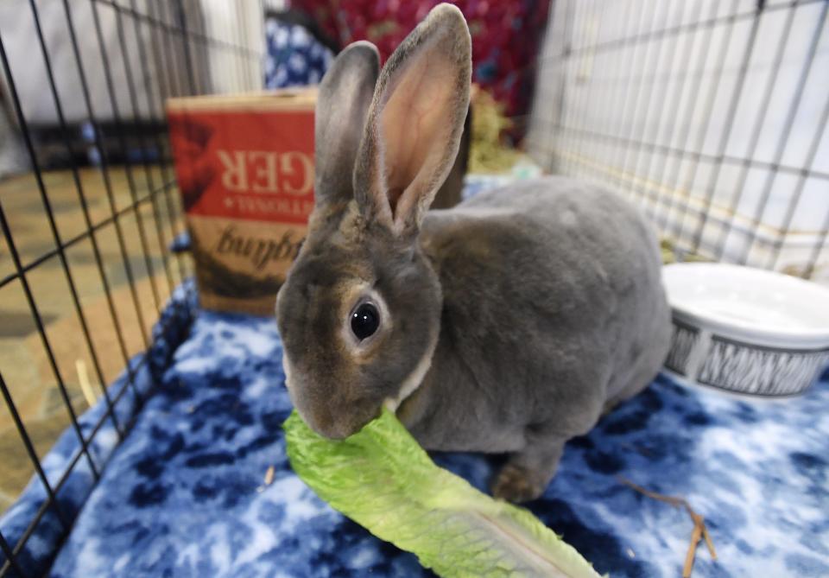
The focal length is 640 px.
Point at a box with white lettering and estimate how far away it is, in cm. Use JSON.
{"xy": [244, 191], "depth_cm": 52.7}
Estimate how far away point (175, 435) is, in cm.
42.1
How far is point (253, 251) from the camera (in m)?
0.549
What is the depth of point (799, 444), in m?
0.418
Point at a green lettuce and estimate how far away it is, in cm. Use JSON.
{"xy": [427, 505], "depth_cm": 30.3}
